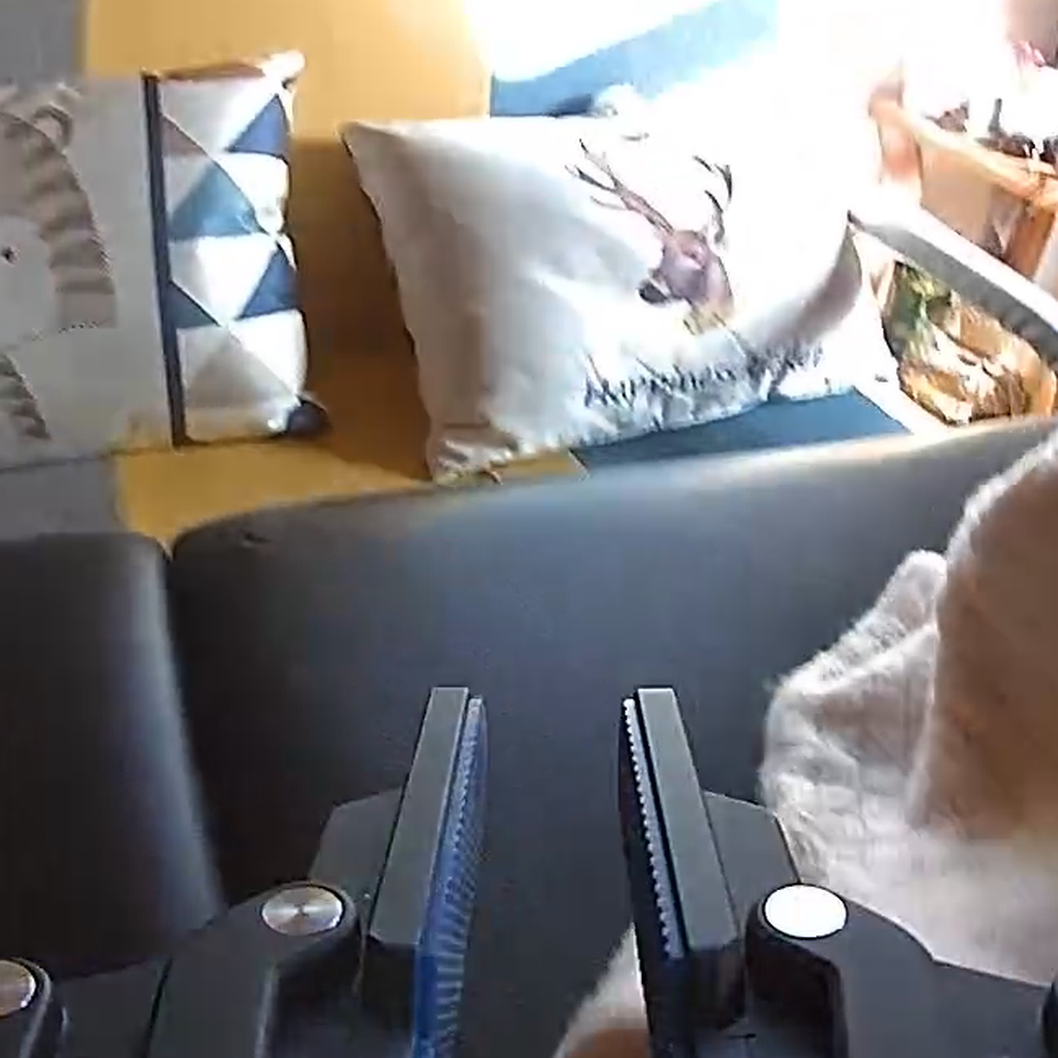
(1) Is the measured width of the deer cushion at <600, 278> above 0.6 m?
A: Yes B: No
Solution: B
(2) Imagine someone sliding the tiger cushion at <56, 271> over to the deer cushion at <600, 278>. Right or left, in the image?
A: right B: left
Solution: A
